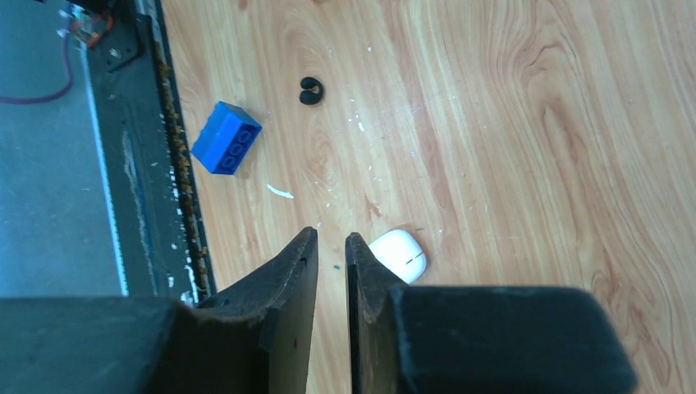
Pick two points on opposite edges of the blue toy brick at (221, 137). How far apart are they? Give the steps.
True span ≈ 4.8 cm
Endpoints: (205, 127), (246, 153)
Apparent span = sqrt((246 - 205)^2 + (153 - 127)^2) = 49 px
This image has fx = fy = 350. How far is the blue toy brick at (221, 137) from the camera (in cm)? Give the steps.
Distance from the camera = focal length * true span / apparent span = 350 * 4.8 / 49 = 34.3 cm
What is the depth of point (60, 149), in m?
0.513
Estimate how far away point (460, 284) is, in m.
0.289
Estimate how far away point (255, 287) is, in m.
0.086
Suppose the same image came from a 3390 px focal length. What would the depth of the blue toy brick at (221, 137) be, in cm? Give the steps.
Distance from the camera = focal length * true span / apparent span = 3390 * 4.8 / 49 = 332.1 cm
